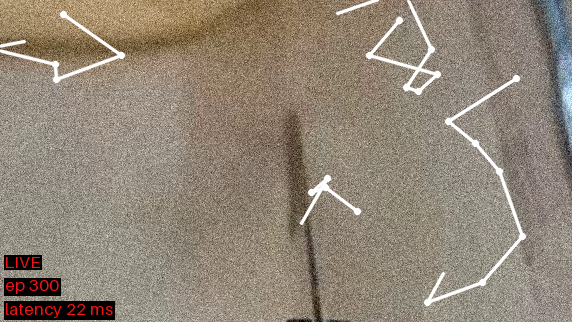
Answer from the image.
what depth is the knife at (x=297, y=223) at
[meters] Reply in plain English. It's roughly 0.264 metres from the lens.
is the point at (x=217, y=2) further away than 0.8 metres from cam no
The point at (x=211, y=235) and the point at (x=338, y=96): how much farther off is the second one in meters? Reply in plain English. Close to 0.044 metres.
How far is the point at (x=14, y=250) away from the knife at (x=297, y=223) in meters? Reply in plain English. Best guess: 0.116 metres.
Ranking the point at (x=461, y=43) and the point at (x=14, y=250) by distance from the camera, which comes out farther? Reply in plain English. The point at (x=461, y=43), it's more distant.
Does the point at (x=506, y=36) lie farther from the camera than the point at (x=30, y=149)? yes
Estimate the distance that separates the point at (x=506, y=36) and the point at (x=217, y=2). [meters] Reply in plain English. Roughly 0.145 metres.
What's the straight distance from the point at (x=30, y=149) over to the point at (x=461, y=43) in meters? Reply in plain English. They're about 0.211 metres apart.
